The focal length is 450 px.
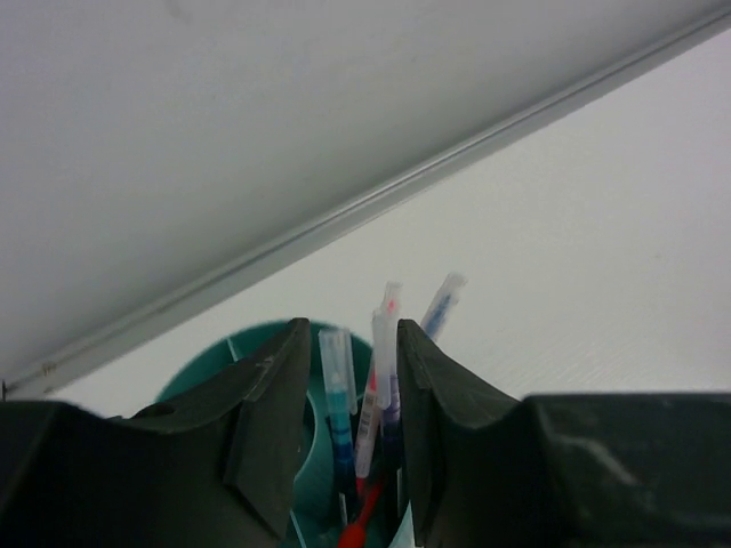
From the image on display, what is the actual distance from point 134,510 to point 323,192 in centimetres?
44.3

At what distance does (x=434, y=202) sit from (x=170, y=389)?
11.47 inches

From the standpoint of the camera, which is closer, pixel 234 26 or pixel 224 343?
pixel 224 343

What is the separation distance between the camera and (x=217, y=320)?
0.397 metres

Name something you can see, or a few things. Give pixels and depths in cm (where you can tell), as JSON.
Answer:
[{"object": "blue pen", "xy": [337, 388], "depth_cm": 21.1}, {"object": "organiser", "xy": [234, 348], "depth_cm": 25.9}, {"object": "clear red-marked pen", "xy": [391, 300]}]

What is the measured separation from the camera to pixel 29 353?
0.411m

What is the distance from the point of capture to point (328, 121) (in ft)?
1.392

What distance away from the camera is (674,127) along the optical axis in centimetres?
44.0

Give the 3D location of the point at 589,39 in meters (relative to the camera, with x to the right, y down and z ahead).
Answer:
(0.269, -0.292, 0.536)

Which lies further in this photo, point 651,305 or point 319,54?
point 319,54

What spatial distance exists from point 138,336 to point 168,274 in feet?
0.212

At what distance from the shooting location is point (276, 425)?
0.324 feet

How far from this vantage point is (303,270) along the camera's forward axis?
41.4 cm

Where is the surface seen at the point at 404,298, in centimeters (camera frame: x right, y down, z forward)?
(3.0, 1.6, 37.4)

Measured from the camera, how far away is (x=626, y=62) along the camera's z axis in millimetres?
542

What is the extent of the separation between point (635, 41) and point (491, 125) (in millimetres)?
237

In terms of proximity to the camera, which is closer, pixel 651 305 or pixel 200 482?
pixel 200 482

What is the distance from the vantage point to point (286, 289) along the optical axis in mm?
403
